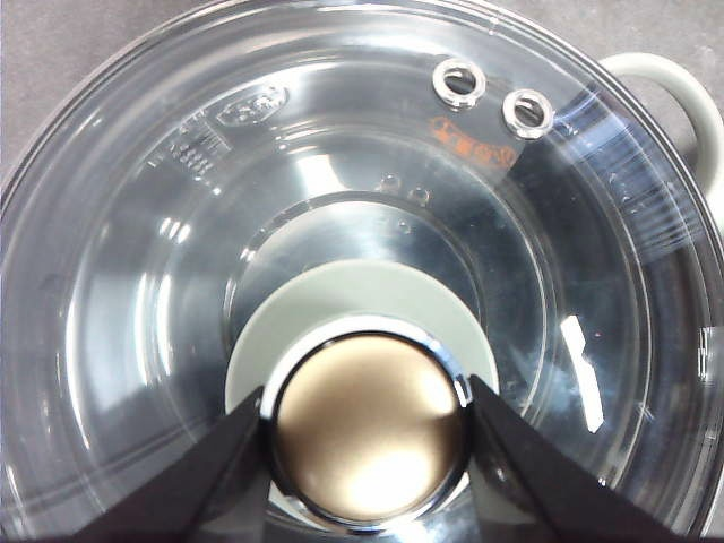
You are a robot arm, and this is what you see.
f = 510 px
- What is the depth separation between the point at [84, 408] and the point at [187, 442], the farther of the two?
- ~1.8 inches
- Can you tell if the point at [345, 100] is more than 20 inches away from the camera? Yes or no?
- no
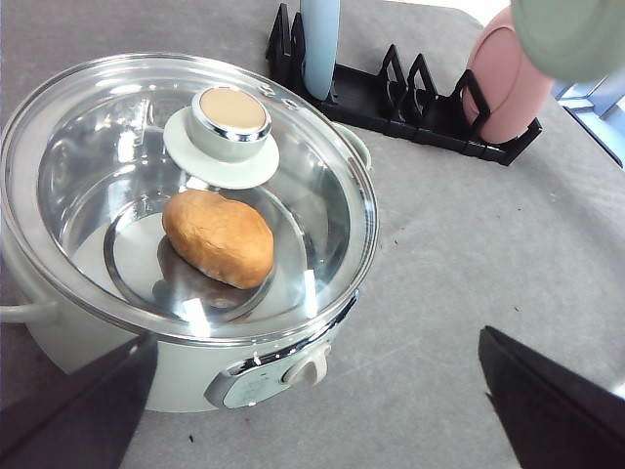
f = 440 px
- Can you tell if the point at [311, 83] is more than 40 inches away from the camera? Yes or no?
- no
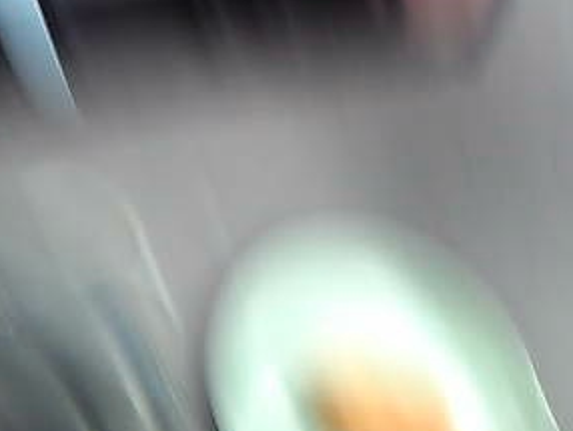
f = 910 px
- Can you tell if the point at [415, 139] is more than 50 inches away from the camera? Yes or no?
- no
